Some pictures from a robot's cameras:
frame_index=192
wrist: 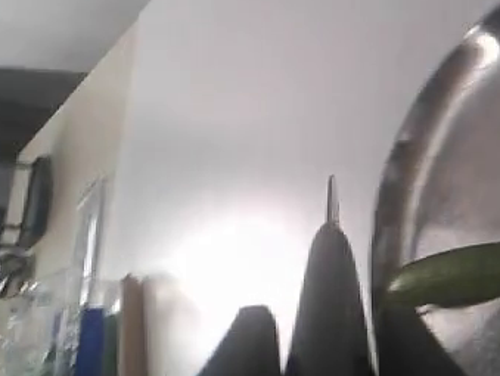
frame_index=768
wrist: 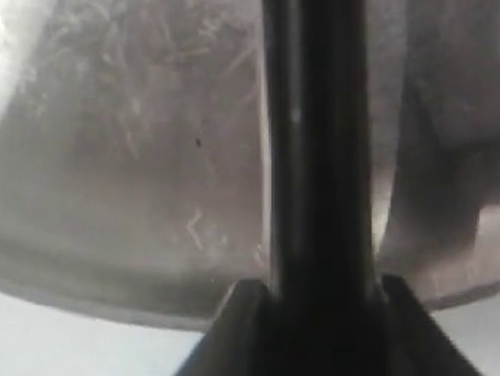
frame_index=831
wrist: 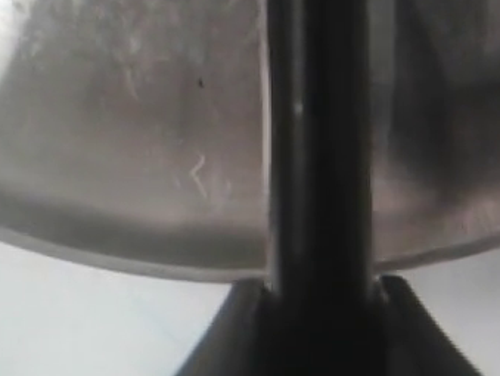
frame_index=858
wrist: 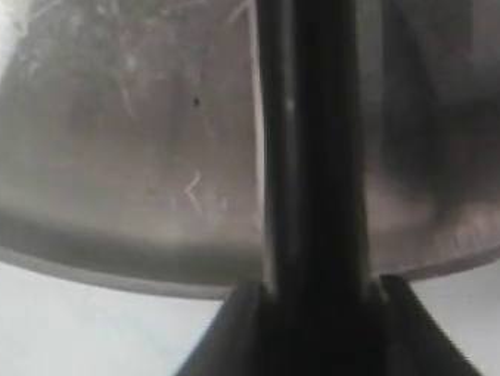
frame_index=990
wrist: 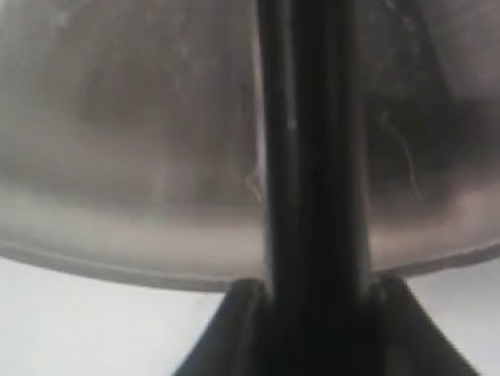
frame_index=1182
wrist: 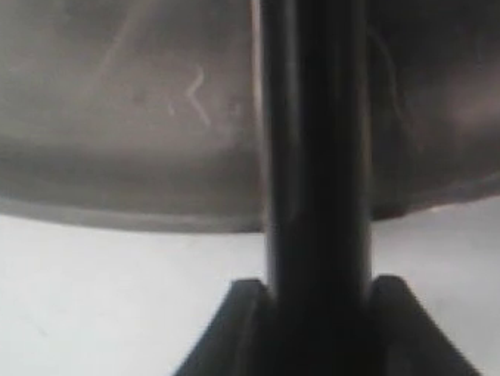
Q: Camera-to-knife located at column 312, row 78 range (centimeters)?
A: approximately 10.2 cm
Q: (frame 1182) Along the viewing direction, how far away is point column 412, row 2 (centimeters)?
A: approximately 11.7 cm
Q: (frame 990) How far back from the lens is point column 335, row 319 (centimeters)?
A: approximately 10.2 cm
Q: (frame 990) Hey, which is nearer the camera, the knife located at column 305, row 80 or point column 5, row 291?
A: the knife located at column 305, row 80
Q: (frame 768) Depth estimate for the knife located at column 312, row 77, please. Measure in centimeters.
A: approximately 10.4 cm
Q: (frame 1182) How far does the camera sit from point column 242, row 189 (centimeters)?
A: approximately 13.7 cm
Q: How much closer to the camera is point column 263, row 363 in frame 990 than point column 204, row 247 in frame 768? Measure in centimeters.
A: 6.0 cm
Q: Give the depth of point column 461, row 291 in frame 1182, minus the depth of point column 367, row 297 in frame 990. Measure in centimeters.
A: 4.0 cm
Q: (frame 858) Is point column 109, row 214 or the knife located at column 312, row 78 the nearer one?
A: the knife located at column 312, row 78
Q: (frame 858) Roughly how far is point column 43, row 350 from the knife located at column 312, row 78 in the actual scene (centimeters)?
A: approximately 12.2 cm
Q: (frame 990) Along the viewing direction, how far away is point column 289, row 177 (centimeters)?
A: approximately 10.6 cm
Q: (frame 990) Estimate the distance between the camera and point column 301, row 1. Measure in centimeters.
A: approximately 10.4 cm
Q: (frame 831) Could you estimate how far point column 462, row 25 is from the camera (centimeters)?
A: approximately 12.9 cm
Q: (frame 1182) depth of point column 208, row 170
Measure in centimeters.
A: approximately 13.7 cm
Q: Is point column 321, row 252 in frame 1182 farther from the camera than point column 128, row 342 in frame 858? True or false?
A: false
